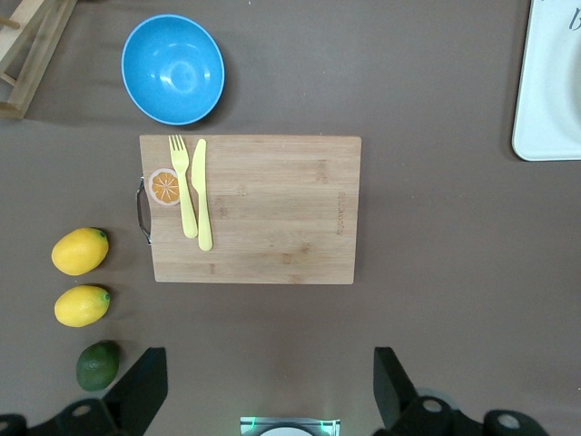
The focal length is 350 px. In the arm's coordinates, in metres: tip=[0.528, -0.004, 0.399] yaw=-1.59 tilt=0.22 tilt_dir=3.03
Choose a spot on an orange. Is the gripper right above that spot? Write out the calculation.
Orange: pixel (164, 191)
Where the gripper would land: (291, 185)
Gap right in the picture ≈ -0.192 m
Gap up in the picture ≈ -0.004 m
Picture right, in the arm's axes = (cos(yaw), sin(yaw)) = (cos(-1.59), sin(-1.59)) = (-0.019, -1.000)
Picture up, in the arm's axes = (-sin(yaw), cos(yaw)) = (1.000, -0.019)
Move = gap right · picture right + gap up · picture up = -0.192 · (-0.019, -1.000) + (-0.004) · (1.000, -0.019) = (0.000, 0.192) m
Goal = tip + move = (0.528, -0.004) + (0.000, 0.192) = (0.528, 0.188) m
Length of the move = √(0.000² + 0.192²) = 0.192 m
Lined up (within 0.02 m)? 0.192 ≥ 0.02, so no
